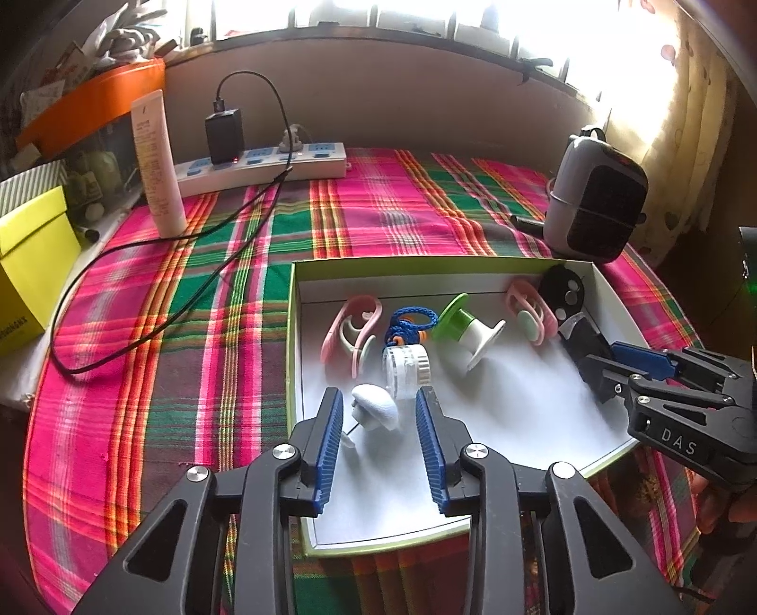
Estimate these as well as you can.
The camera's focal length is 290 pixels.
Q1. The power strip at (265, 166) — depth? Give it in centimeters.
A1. about 28.5 centimeters

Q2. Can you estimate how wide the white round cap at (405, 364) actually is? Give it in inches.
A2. about 0.8 inches

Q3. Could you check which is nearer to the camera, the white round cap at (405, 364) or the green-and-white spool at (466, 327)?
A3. the white round cap

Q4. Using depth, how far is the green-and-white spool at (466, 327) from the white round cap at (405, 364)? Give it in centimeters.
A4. about 4.4 centimeters

